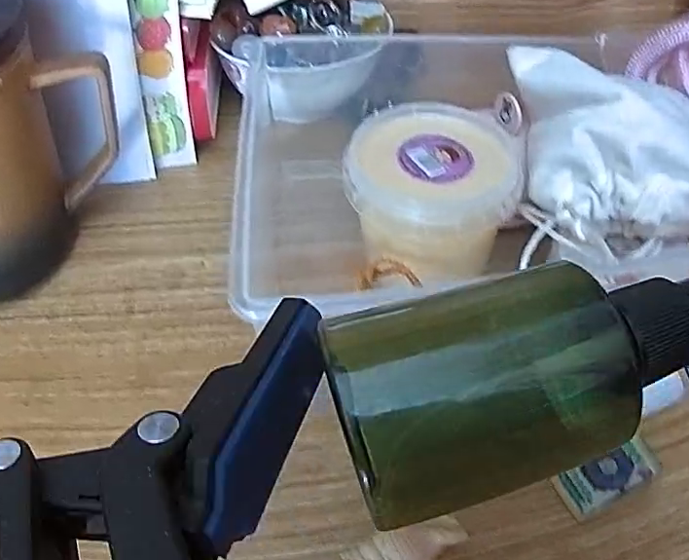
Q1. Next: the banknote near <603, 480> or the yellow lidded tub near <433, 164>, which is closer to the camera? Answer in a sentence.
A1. Of the banknote near <603, 480> and the yellow lidded tub near <433, 164>, the one in front from the camera's view is the banknote.

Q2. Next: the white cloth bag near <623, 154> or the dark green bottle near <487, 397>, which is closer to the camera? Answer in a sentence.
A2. Of the white cloth bag near <623, 154> and the dark green bottle near <487, 397>, the one in front from the camera's view is the dark green bottle.

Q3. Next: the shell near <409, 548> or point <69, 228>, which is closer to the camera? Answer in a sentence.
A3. Of the shell near <409, 548> and point <69, 228>, the one in front from the camera's view is the shell near <409, 548>.

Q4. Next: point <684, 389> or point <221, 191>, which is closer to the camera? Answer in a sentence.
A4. Of point <684, 389> and point <221, 191>, the one in front from the camera's view is point <684, 389>.

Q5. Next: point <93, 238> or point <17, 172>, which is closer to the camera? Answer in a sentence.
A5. Of point <93, 238> and point <17, 172>, the one in front from the camera's view is point <17, 172>.

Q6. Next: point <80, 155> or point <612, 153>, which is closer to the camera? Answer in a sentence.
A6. Of point <80, 155> and point <612, 153>, the one in front from the camera's view is point <612, 153>.

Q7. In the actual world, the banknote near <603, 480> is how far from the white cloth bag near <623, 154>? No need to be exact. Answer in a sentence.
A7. The direct distance between the banknote near <603, 480> and the white cloth bag near <623, 154> works out to 0.12 meters.

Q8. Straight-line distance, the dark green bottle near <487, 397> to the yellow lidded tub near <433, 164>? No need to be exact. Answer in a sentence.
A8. In the real scene, the dark green bottle near <487, 397> and the yellow lidded tub near <433, 164> are separated by 0.14 meters, point to point.

